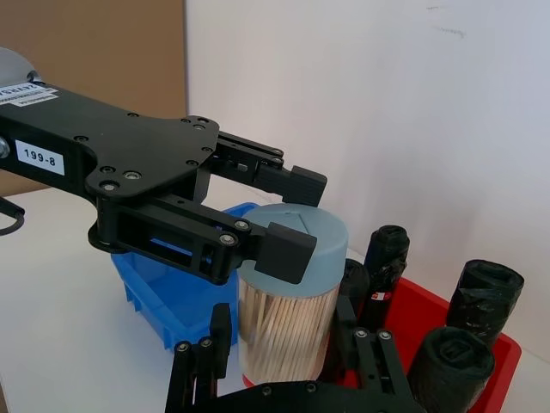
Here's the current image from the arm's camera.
Prompt: In this picture, how far from the camera is point (44,193)? Don't use digits.
Response: Six hundred forty-five millimetres

Prompt: In this picture, how far from the camera is point (339,139)? Don't use digits.
Response: Five hundred fifty millimetres

Prompt: Camera distance of point (164,62)? Don't use digits.
Response: Seven hundred fifty millimetres

Prompt: Looking at this photo, what's the depth of point (381,135)? Don't use digits.
Response: Four hundred ninety-six millimetres

